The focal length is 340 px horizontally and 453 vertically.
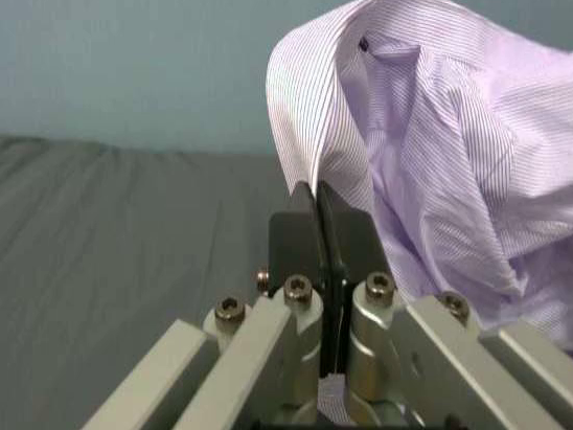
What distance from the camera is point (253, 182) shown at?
22.77 inches

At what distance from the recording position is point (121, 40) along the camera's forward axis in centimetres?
55.5

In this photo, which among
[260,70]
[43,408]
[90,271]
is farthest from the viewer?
[260,70]

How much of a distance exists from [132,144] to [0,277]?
29.6 cm

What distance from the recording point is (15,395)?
0.339 meters

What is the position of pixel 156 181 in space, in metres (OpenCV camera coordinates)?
(-0.219, -0.043, 0.565)

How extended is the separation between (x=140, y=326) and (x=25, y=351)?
0.120 m

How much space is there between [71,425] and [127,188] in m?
0.296

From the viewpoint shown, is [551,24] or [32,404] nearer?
[32,404]

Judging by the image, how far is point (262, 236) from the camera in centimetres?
49.2

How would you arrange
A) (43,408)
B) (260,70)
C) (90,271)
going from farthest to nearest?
(260,70)
(90,271)
(43,408)

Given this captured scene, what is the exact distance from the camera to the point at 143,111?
625 mm

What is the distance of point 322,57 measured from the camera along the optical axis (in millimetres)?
159

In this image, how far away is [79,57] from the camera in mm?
569

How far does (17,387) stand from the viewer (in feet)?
1.129

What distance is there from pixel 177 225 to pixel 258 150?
0.225m

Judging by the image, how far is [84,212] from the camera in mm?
504

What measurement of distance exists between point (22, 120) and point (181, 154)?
31.4 cm

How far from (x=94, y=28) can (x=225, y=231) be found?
339 mm

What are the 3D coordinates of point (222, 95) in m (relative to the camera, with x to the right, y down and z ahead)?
(-0.116, -0.162, 0.610)

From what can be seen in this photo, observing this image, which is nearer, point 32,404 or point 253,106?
point 32,404

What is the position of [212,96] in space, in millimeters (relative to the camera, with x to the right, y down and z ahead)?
(-134, -161, 610)
